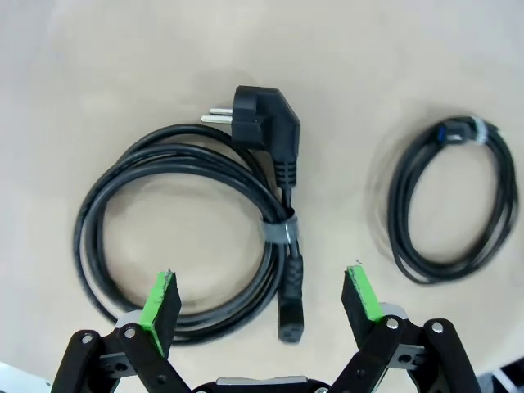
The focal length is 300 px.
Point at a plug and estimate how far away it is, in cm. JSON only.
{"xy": [264, 123], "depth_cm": 15.4}
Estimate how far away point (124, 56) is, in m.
0.161
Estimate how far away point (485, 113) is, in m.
0.201
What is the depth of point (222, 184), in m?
0.190
